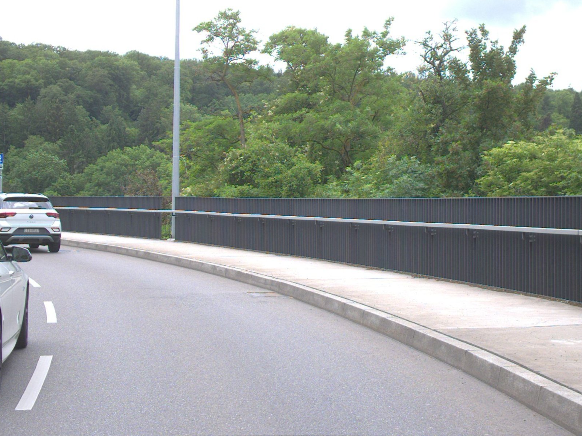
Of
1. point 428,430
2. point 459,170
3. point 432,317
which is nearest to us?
point 428,430

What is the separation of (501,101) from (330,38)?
547 inches

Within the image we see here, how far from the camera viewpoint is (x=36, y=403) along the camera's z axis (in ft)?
30.8

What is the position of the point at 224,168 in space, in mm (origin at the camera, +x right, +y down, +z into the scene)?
(-2497, -1869, 46794)

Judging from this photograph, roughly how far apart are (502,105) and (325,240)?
473 cm

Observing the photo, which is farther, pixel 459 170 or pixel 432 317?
pixel 459 170

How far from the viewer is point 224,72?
154 feet

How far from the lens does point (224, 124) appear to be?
48.9 meters

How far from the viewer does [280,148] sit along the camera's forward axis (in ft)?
123

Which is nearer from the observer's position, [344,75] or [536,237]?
[536,237]

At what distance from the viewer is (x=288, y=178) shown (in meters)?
36.8

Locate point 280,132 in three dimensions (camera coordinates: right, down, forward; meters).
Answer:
(-0.30, -2.58, 37.96)

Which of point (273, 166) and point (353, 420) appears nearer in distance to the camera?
point (353, 420)

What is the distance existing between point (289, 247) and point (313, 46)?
13.0 meters

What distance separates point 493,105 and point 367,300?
39.1 ft

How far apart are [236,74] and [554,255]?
3284cm

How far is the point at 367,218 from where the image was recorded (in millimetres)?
24293

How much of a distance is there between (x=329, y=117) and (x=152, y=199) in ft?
20.2

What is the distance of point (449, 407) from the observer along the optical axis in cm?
904

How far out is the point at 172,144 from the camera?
4643 centimetres

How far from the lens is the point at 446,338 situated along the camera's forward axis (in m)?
11.8

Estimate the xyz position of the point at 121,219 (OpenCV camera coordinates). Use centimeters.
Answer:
(-575, 4, 4224)

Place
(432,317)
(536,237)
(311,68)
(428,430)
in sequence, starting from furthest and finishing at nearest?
1. (311,68)
2. (536,237)
3. (432,317)
4. (428,430)
